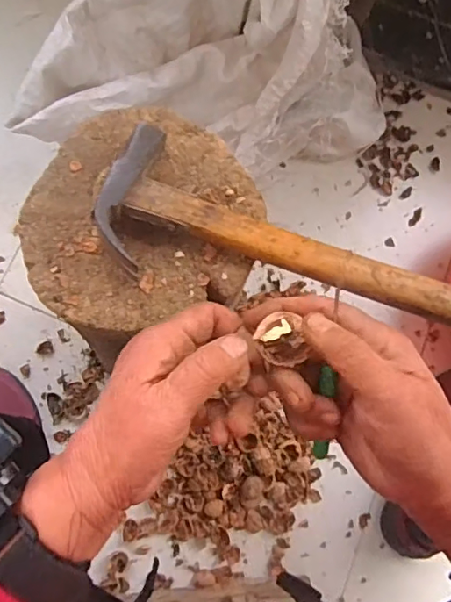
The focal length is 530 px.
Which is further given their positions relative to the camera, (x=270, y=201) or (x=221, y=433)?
(x=270, y=201)

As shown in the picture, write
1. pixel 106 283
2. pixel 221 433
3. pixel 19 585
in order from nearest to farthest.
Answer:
pixel 19 585 → pixel 106 283 → pixel 221 433

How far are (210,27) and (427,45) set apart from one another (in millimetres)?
362

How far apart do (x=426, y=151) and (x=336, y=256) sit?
0.630 meters

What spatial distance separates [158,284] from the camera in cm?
33.4

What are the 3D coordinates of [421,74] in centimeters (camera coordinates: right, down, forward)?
(31.4, -36.7, 87.1)

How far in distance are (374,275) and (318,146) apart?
53.0 centimetres

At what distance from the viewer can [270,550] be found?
73.5cm

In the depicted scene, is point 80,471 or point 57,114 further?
point 57,114

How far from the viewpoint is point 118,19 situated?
0.620m

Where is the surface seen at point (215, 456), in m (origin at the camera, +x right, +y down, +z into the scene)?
(-0.016, 0.209, 0.733)

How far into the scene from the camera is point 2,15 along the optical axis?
81.8cm

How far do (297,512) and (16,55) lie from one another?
31.83 inches

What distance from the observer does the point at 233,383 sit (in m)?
0.296

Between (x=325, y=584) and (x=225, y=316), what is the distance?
1.893 feet

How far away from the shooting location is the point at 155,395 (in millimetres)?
256

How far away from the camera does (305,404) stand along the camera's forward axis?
296mm

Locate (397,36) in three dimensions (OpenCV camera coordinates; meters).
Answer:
(0.258, -0.402, 0.813)

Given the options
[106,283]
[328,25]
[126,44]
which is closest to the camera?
[106,283]

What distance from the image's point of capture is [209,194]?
1.139 feet

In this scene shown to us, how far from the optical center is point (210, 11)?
62.8 centimetres

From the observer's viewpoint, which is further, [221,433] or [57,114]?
[221,433]

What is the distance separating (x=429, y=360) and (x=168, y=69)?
21.16 inches
